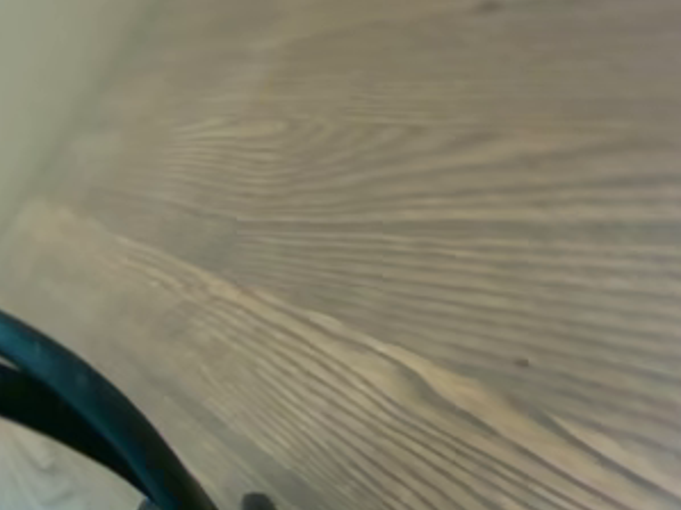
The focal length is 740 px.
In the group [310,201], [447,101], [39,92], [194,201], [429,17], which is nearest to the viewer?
[447,101]

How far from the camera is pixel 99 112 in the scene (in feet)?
2.805

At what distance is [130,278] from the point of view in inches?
21.72

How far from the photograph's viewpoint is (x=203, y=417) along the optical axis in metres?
0.398

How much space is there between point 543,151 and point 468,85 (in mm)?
82

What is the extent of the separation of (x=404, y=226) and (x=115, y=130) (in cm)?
49.9

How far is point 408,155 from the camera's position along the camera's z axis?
1.355 ft

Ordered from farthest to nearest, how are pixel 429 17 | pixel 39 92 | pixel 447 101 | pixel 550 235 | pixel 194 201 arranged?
pixel 39 92 → pixel 194 201 → pixel 429 17 → pixel 447 101 → pixel 550 235

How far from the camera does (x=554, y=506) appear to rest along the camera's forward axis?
0.255 m

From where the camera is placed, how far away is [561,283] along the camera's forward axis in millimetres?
304

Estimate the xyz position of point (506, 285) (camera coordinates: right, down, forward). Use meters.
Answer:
(0.067, 0.013, 0.320)

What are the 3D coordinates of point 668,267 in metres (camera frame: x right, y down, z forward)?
(0.114, 0.004, 0.279)

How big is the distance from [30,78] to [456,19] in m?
0.591

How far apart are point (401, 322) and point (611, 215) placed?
0.098 meters

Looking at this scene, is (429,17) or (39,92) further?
(39,92)

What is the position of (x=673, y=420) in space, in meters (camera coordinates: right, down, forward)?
(0.102, 0.052, 0.248)

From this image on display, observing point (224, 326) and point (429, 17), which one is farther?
point (429, 17)

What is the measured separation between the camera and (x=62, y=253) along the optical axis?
67.7cm

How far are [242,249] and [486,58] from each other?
0.183m

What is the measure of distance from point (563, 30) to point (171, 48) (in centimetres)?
53.1

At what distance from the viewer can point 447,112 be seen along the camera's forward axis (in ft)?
1.361

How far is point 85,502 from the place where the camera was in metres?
0.425

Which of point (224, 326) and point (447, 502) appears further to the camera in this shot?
point (224, 326)
